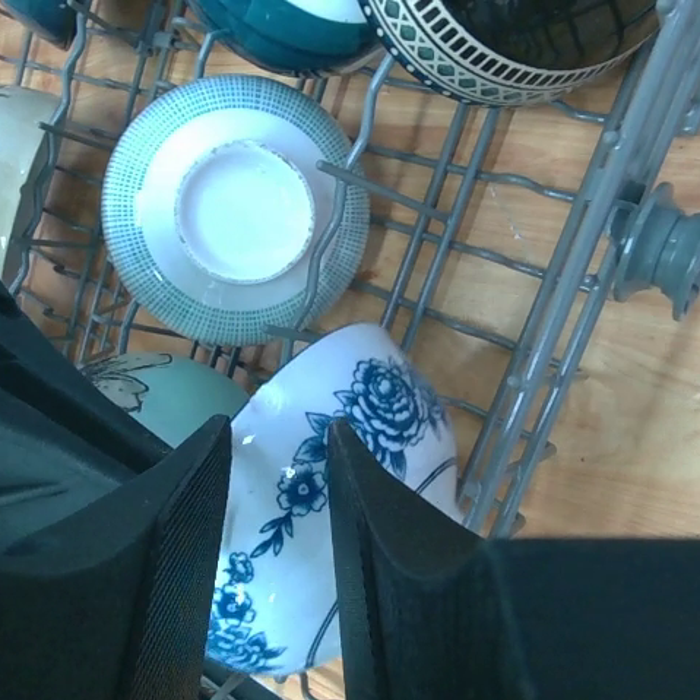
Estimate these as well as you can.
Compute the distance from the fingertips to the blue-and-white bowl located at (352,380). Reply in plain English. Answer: It's 23 millimeters.
